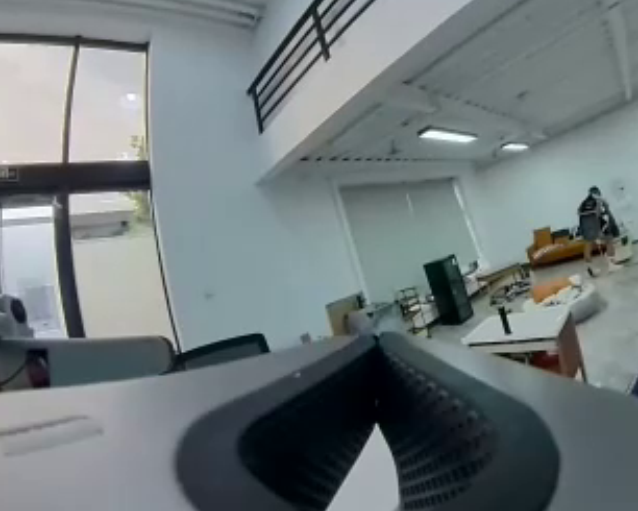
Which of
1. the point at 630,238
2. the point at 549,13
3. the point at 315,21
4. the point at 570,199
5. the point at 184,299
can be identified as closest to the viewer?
the point at 549,13

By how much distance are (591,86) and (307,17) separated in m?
3.948

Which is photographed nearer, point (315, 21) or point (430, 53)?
point (430, 53)

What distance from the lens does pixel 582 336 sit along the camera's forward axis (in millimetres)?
2431

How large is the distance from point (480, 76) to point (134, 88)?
4.066m

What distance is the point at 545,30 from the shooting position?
5.799 feet

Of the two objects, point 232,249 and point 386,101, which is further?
point 232,249

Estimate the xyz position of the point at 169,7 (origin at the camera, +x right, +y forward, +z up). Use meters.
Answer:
(-2.070, 3.142, 2.988)

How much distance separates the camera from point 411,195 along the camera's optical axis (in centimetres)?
528.0

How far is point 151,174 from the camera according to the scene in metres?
3.259

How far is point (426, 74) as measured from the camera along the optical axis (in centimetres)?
236.7

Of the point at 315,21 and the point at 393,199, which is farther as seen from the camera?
the point at 393,199

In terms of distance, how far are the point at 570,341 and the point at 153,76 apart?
15.394 feet

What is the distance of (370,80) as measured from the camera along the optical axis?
1986 millimetres

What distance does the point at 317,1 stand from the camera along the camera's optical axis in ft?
7.944

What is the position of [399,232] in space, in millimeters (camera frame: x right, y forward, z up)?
(1281, 4954, 346)

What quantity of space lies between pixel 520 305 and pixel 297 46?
441.3cm

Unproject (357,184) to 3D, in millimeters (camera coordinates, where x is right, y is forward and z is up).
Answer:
(576, 4695, 1073)

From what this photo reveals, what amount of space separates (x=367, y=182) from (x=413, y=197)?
3.534ft

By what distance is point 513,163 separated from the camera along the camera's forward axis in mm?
5284

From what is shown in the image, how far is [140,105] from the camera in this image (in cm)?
342.5

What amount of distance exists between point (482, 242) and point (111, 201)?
6178mm

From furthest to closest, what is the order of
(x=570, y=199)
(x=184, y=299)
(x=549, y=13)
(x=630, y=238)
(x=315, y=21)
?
1. (x=570, y=199)
2. (x=630, y=238)
3. (x=184, y=299)
4. (x=315, y=21)
5. (x=549, y=13)
